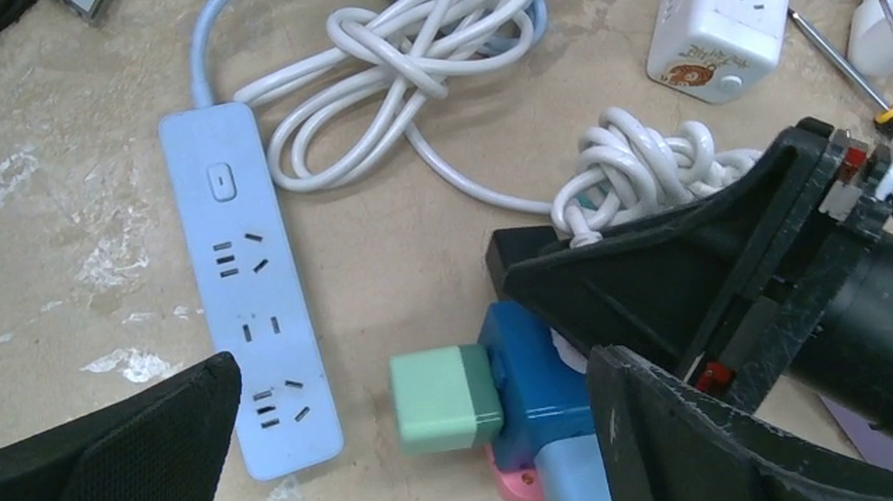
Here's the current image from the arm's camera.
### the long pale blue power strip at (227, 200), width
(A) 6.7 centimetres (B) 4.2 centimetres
B

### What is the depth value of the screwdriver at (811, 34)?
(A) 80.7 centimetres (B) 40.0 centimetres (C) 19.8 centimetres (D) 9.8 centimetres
B

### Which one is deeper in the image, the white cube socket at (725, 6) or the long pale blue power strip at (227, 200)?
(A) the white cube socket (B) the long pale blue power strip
A

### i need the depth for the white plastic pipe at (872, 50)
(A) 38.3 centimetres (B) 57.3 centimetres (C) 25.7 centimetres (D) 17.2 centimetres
A

